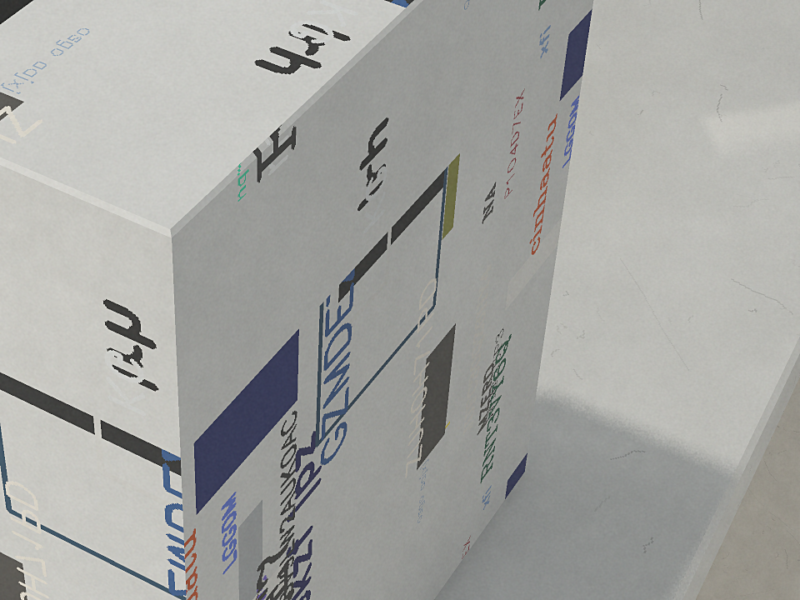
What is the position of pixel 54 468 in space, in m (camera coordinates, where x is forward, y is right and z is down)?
(0.328, -0.062, 0.030)

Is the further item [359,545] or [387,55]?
[359,545]

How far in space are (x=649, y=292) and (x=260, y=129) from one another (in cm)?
30.6

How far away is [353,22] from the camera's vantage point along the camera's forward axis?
12.49 inches

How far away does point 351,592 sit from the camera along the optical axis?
0.417 metres

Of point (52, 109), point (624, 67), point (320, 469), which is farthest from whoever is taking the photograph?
point (624, 67)

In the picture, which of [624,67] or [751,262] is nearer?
[751,262]

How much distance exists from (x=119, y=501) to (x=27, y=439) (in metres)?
0.020

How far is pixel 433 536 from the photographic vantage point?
0.460 m

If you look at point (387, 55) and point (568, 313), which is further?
point (568, 313)

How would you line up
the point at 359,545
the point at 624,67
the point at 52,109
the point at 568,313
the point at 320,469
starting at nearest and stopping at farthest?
the point at 52,109
the point at 320,469
the point at 359,545
the point at 568,313
the point at 624,67

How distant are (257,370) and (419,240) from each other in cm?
6.2

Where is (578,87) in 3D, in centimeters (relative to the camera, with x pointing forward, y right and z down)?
(42.8, 4.2, -5.0)

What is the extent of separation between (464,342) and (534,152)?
4.7 cm

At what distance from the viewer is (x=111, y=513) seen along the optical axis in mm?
327

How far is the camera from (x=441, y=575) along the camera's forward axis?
481 millimetres

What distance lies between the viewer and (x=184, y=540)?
32.0 centimetres

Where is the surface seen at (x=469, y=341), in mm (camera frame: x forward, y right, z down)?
(426, 16, 10)

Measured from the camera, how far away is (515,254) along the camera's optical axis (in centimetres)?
43.3

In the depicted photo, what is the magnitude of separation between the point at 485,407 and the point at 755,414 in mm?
119

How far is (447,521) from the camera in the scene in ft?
1.530

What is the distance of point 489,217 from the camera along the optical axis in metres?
0.405

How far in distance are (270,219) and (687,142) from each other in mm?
363
